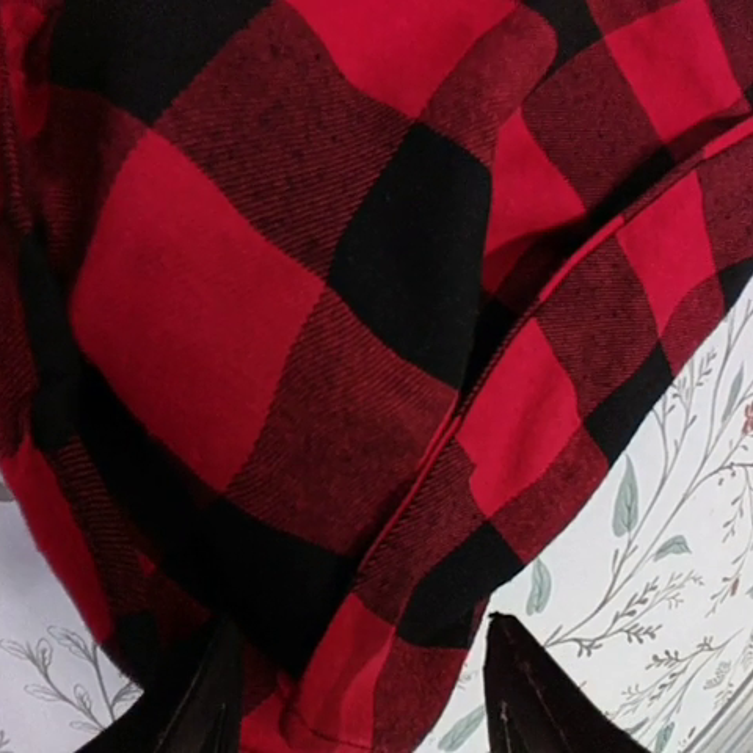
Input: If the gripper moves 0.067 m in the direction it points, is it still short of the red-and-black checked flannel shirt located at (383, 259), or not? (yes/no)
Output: No.
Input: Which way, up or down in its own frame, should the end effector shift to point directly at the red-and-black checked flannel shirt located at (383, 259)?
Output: Up.
